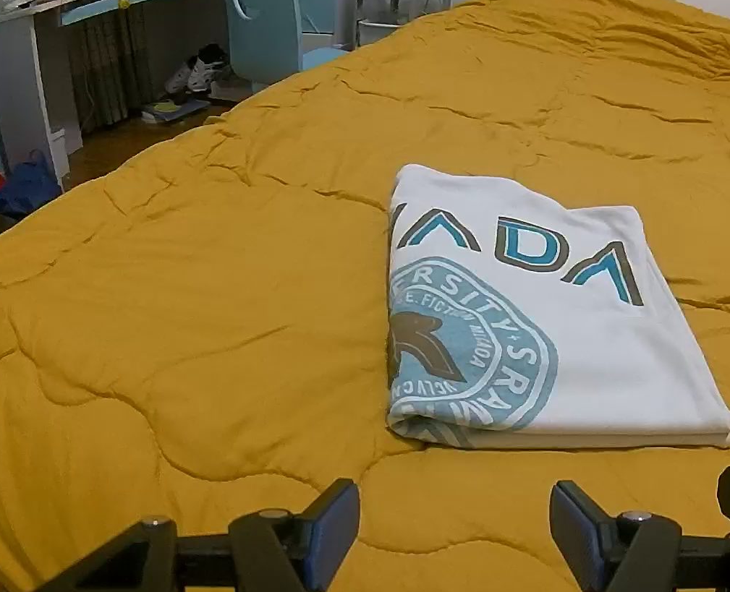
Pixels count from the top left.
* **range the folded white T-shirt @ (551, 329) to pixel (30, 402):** 0.468 meters
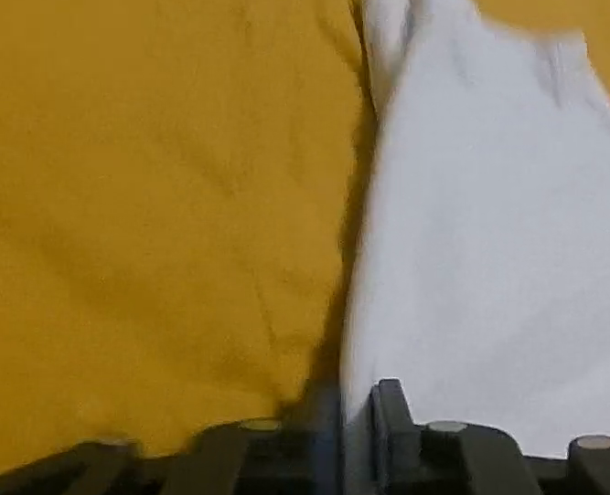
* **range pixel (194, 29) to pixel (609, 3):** 0.593 meters
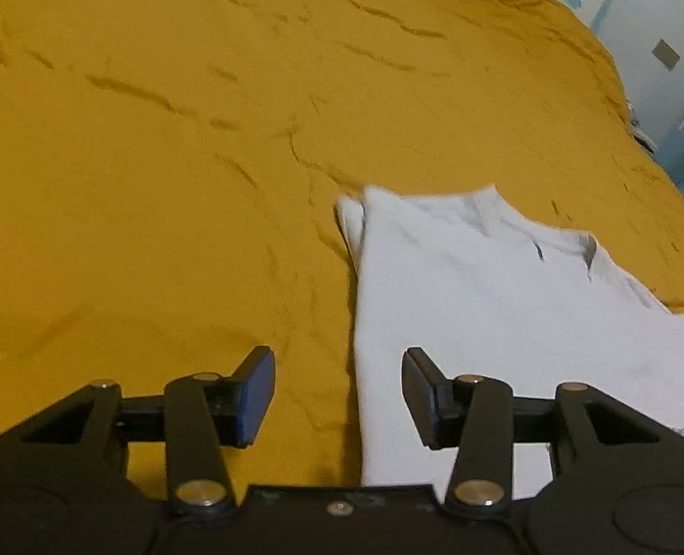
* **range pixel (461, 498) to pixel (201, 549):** 0.037 meters
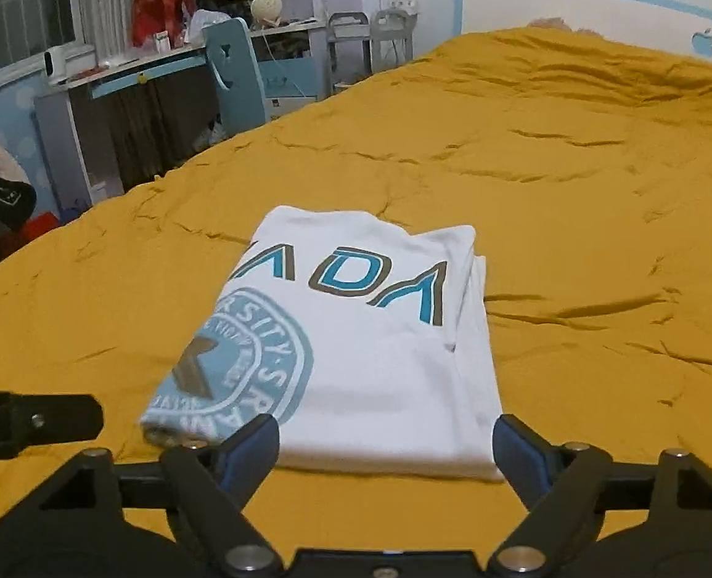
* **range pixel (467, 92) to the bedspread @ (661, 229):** 0.706 meters
